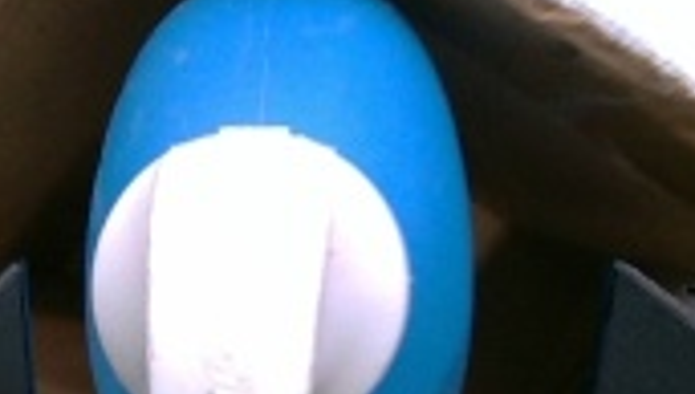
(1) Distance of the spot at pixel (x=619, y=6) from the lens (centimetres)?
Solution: 28.9 centimetres
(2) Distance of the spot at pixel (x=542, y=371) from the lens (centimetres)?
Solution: 27.1 centimetres
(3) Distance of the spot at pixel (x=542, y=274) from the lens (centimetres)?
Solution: 27.3 centimetres
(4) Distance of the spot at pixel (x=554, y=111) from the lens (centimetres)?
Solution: 14.7 centimetres
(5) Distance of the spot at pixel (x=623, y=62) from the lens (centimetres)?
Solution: 12.0 centimetres
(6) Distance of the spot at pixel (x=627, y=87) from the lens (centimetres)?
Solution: 12.2 centimetres
